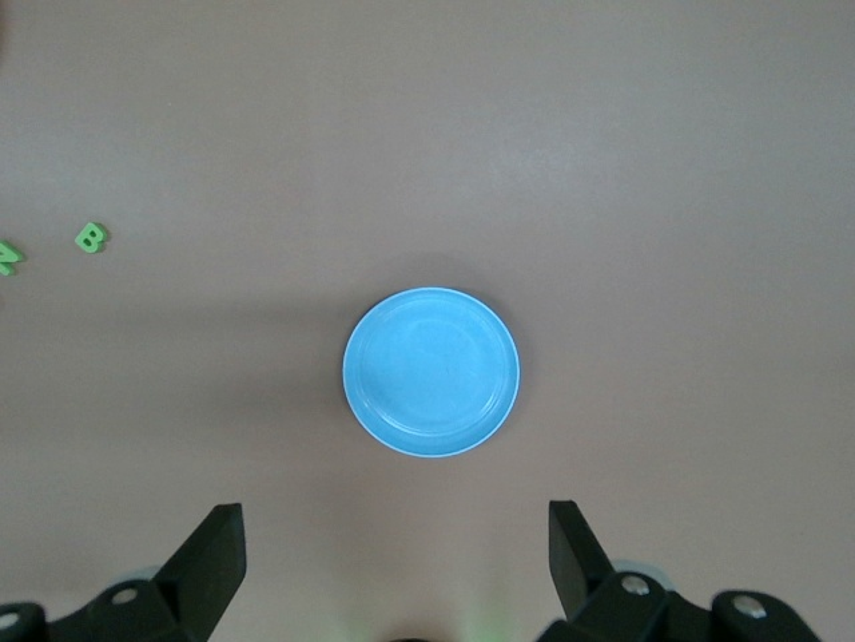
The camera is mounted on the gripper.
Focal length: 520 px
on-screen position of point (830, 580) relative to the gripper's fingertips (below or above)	below
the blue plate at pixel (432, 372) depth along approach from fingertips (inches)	16.9
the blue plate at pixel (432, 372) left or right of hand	right
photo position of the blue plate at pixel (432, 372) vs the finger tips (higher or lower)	higher
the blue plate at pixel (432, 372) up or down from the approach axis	down
